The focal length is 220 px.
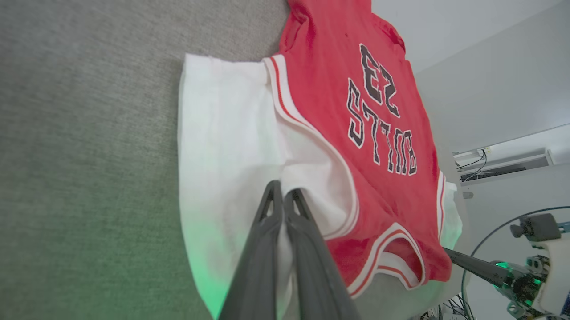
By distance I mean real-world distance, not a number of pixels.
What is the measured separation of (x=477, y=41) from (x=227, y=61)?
82.6 cm

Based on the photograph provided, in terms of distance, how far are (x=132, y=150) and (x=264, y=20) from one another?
13.4 centimetres

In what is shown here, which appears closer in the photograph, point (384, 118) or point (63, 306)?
point (63, 306)

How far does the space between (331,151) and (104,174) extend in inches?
4.42

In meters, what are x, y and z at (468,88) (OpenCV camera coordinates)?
(0.760, -0.273, 0.870)

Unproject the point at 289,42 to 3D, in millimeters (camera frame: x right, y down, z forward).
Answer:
(5, -86, 167)

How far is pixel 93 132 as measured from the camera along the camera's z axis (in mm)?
91

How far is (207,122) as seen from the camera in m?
0.113

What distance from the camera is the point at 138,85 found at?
0.103 m

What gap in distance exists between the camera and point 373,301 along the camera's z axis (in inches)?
8.20

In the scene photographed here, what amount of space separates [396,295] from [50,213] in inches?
11.79

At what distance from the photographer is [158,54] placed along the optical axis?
111mm

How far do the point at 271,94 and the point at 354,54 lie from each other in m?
0.159

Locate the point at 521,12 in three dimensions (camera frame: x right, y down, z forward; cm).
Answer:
(63.5, -38.0, 53.4)

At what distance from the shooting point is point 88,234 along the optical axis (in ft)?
0.285

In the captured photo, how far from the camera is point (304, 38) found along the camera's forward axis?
0.170m

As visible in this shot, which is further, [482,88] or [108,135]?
[482,88]

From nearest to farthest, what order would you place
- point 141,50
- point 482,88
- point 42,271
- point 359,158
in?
point 42,271
point 141,50
point 359,158
point 482,88

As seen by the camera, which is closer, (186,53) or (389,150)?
(186,53)

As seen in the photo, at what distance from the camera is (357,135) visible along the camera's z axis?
0.670 ft

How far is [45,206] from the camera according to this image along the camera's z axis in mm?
80

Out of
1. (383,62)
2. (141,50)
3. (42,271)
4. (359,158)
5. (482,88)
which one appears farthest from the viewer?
(482,88)

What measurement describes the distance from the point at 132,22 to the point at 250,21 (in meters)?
0.079
